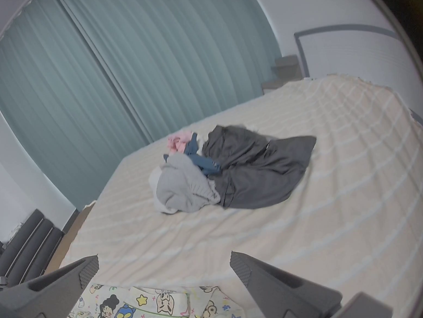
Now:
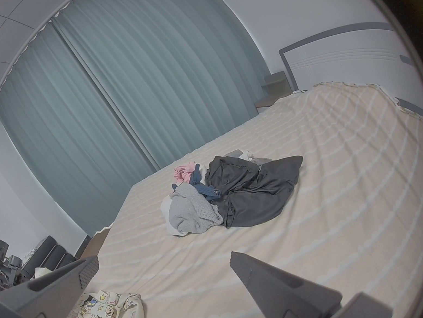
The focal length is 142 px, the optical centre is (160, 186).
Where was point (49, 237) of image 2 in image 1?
[37, 210]
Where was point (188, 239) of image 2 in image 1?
[177, 218]
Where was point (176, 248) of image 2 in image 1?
[162, 227]
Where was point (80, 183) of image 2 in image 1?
[69, 154]
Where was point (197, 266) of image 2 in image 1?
[186, 251]
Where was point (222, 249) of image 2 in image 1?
[217, 233]
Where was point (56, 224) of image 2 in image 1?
[44, 197]
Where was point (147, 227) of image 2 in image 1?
[133, 202]
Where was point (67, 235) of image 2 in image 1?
[55, 208]
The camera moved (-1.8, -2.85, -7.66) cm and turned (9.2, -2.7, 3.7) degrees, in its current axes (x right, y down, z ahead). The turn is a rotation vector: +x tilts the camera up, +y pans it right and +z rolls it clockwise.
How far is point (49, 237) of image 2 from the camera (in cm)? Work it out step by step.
Match in image 1: (37, 210)
Lens distortion: too large to triangulate
Depth by eye ≈ 158.0 cm
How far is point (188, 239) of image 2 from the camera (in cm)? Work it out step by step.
Match in image 1: (177, 218)
Lens distortion: small
With the camera's turn undone = (177, 218) rotated by (-9.2, 2.7, -3.7) degrees = (188, 242)
Disparity in y = 242 - 239 = 3 px, too small to triangulate
Depth by eye ≈ 45.8 cm
